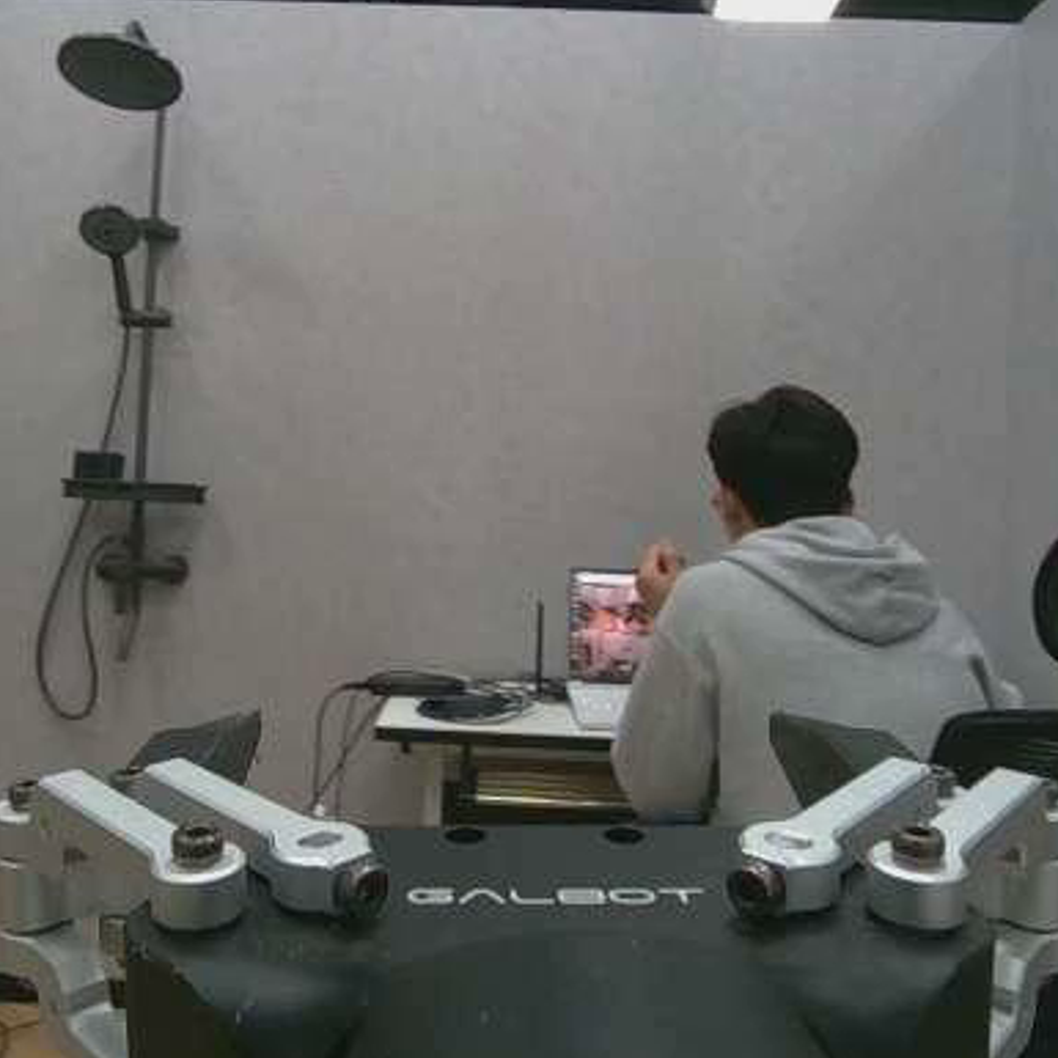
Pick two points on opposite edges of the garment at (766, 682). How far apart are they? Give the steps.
Physical size ~ 42.9 cm
Edge pixels: (615, 765), (935, 590)
Size in pixels = sqrt((935 - 615)**2 + (765 - 590)**2) = 365 px
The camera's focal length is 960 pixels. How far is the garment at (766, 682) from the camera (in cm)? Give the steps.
Depth = focal length * physical size / size in pixels = 960 * 42.9 / 365 = 112.8 cm
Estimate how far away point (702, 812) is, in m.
1.112
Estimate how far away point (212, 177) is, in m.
1.990
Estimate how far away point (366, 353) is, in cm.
197.2
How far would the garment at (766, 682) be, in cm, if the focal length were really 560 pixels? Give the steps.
Depth = focal length * physical size / size in pixels = 560 * 42.9 / 365 = 65.8 cm
